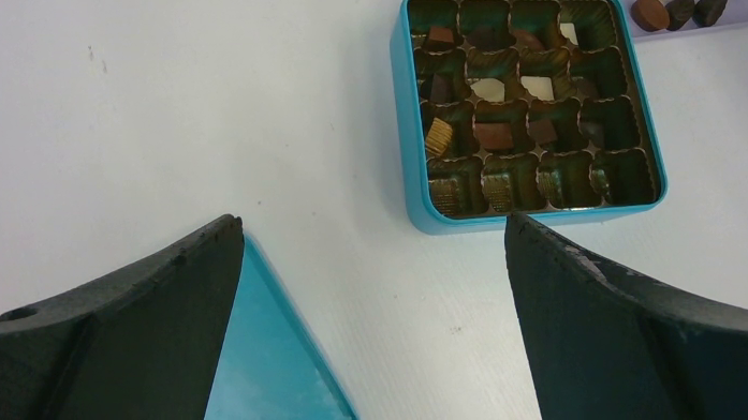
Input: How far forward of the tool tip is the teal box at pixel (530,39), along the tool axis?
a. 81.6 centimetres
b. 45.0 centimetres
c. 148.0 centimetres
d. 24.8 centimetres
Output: d
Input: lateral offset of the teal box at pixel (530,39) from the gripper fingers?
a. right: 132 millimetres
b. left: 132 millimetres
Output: a
